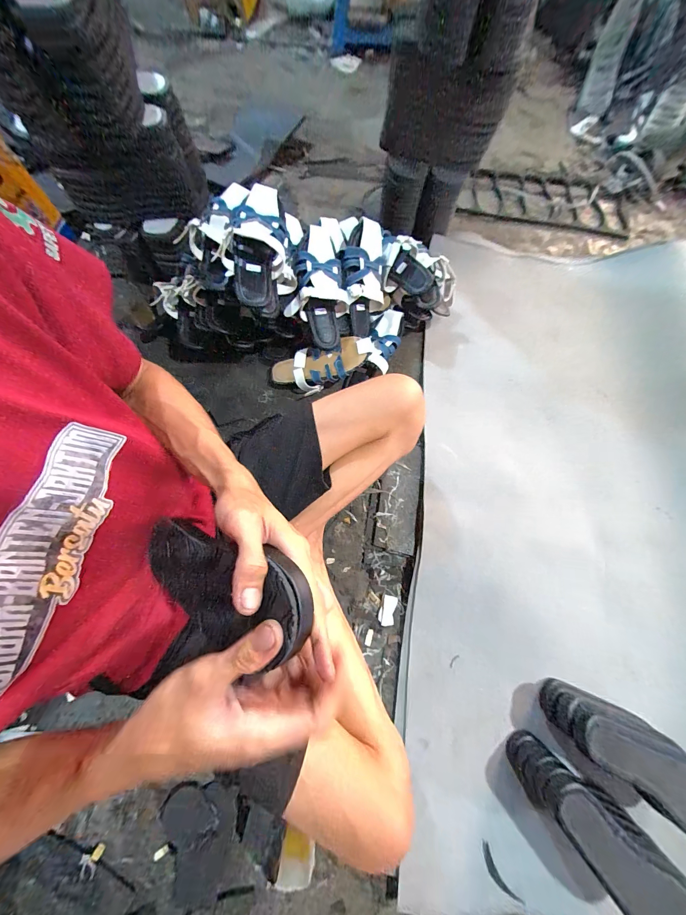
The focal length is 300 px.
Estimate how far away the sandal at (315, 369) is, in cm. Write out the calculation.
Endpoints: (272, 383), (373, 347)
Real span ≈ 25.0 cm
Apparent span = √((373 − 272)² + (383 − 347)²) = 107 px
Depth = focal length × real span ÷ apparent span = 300 × 25.0 ÷ 107 = 70.1 cm
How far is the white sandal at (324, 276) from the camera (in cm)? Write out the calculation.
Endpoints: (320, 219), (334, 350)
Real span ≈ 27.7 cm
Apparent span = √((334 − 320)² + (350 − 219)²) = 132 px
Depth = focal length × real span ÷ apparent span = 300 × 27.7 ÷ 132 = 63.0 cm
